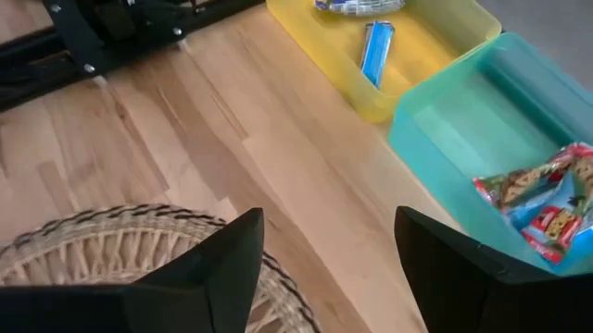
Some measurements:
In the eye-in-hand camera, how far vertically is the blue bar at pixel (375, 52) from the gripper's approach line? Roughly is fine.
The blue bar at pixel (375, 52) is 6 centimetres up.
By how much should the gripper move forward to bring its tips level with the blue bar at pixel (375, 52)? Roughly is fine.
About 31 centimetres.
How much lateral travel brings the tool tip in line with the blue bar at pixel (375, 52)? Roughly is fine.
From here, 8 centimetres to the right.
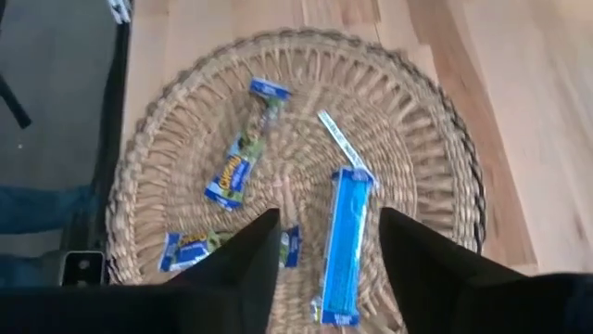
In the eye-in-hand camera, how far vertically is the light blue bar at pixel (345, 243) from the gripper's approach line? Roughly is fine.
The light blue bar at pixel (345, 243) is 10 centimetres down.
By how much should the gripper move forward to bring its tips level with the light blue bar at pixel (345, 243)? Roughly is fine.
About 13 centimetres.
